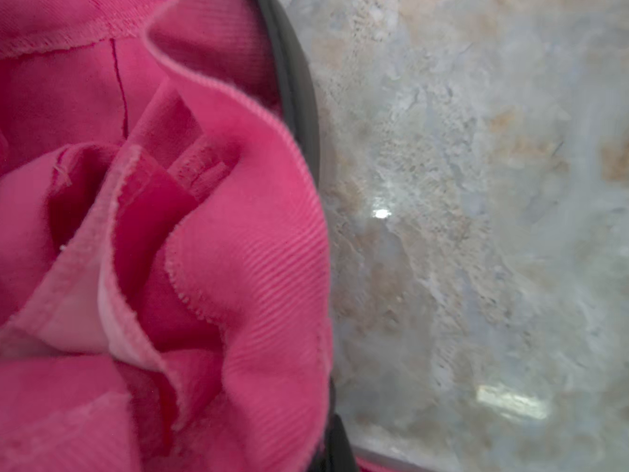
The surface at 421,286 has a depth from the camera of 0.11 meters.
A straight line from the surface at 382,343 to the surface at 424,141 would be 0.07 meters long.
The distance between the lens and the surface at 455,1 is 0.11 meters.
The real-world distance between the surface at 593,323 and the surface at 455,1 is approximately 0.11 meters.
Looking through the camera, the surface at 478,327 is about 0.11 meters away.
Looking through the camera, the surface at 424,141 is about 0.11 meters away.
